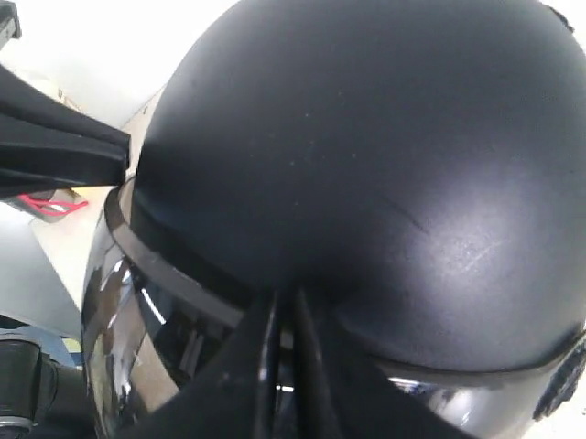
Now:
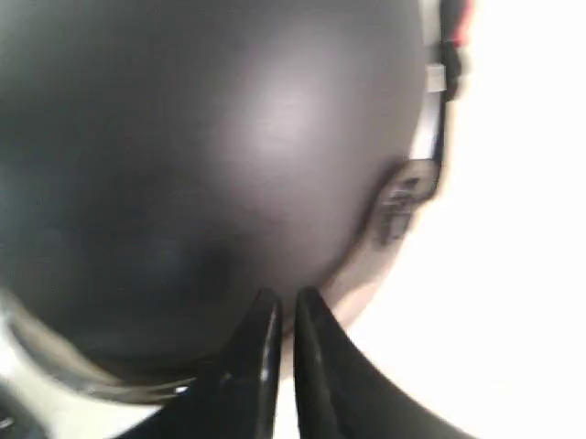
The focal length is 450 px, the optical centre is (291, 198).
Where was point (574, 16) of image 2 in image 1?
out of view
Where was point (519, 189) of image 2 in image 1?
out of view
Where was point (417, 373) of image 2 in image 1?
out of view
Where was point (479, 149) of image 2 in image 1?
out of view
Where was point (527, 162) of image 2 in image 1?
out of view
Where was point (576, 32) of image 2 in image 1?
out of view
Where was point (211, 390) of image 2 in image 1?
on the gripper
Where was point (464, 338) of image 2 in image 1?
out of view
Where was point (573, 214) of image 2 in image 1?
out of view
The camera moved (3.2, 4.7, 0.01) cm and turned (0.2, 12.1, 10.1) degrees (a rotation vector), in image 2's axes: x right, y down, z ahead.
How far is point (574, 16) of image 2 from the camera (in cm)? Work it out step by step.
Match in image 1: out of view, so can't triangulate
Depth by eye ≈ 40.2 cm
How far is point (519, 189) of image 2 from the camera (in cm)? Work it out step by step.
Match in image 1: out of view, so can't triangulate
Depth by eye ≈ 47.1 cm
